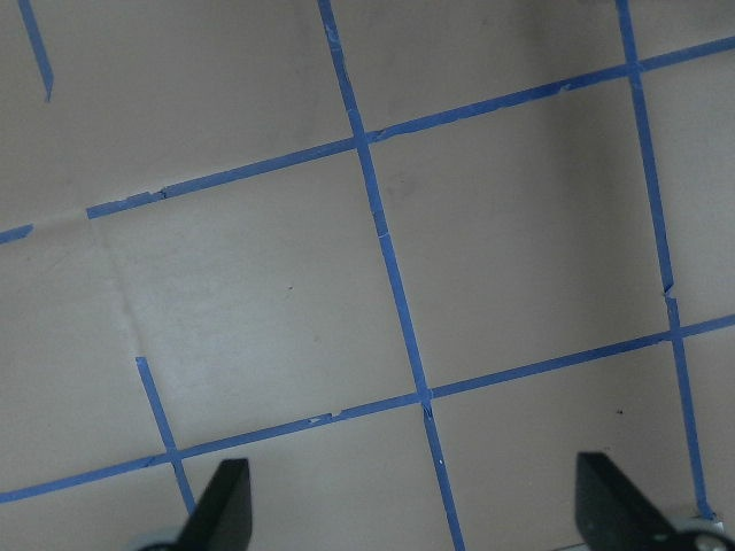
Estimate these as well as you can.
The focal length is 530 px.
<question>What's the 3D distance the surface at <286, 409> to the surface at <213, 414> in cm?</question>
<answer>7.0</answer>
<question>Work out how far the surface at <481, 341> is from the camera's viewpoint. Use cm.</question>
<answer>49.4</answer>
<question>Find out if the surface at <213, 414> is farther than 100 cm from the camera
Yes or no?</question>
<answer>no</answer>
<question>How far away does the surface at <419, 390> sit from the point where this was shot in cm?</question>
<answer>50.2</answer>
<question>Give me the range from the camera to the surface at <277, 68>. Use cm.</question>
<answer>45.1</answer>
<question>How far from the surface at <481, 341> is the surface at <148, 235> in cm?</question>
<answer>31.6</answer>
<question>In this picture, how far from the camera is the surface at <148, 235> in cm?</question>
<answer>47.7</answer>
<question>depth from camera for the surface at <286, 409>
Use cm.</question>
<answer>50.5</answer>
